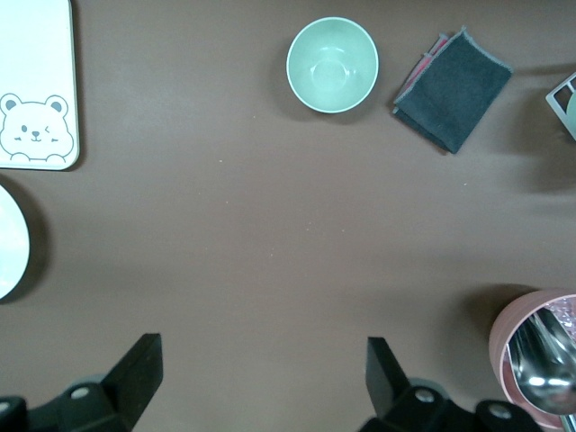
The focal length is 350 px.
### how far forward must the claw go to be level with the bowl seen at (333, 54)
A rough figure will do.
14 inches

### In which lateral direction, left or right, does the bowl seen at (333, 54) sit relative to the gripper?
Right

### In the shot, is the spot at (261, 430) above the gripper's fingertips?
No

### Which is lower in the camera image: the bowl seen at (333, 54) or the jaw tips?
The jaw tips

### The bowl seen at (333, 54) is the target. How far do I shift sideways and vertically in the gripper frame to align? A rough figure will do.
Right: 3 inches, then up: 10 inches

